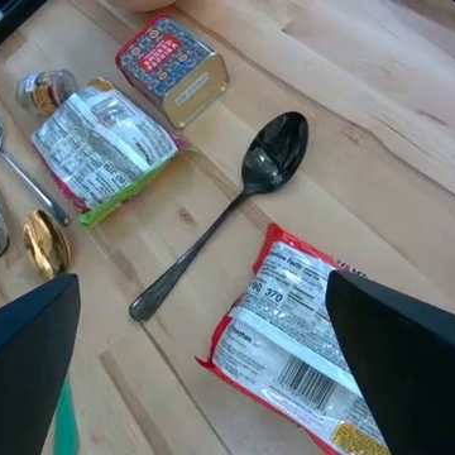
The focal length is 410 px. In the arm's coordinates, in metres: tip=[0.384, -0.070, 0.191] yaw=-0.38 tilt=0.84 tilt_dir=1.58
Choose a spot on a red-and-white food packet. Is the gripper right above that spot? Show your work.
Red-and-white food packet: pixel (302, 335)
Spot straight below the gripper: (299, 355)
Gap right in the picture: about 0.004 m
Gap up in the picture: about 0.012 m
Picture right, in the arm's axes = (cos(yaw), sin(yaw)) = (cos(-0.38), sin(-0.38)) = (0.929, -0.371)
Picture up, in the arm's axes = (-sin(yaw), cos(yaw)) = (0.371, 0.929)
Move = gap right * picture right + gap up * picture up = 0.004 * (0.929, -0.371) + 0.012 * (0.371, 0.929) = (0.008, 0.010) m
New position = tip + move = (0.384, -0.070) + (0.008, 0.010) = (0.392, -0.060) m
Distance to move = sqrt(0.008^2 + 0.010^2) = 0.013 m
Lined up (within 0.02 m)? 0.013 < 0.02, so yes
